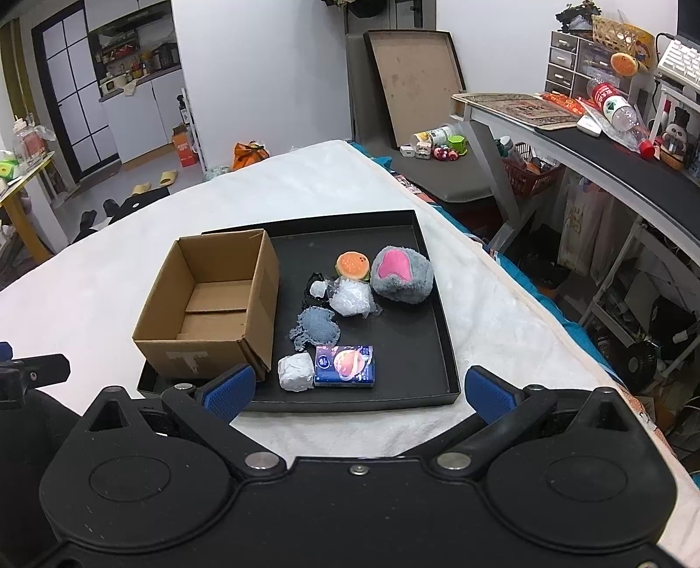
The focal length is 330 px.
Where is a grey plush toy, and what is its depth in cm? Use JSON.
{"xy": [402, 275], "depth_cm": 40.5}
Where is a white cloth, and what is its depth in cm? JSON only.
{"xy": [88, 300], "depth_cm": 49.7}
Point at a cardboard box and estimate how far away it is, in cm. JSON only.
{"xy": [208, 316], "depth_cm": 43.6}
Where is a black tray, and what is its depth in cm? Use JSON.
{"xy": [414, 355], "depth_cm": 39.6}
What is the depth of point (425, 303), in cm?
44.9
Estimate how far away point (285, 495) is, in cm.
4.7
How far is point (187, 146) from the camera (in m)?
1.87
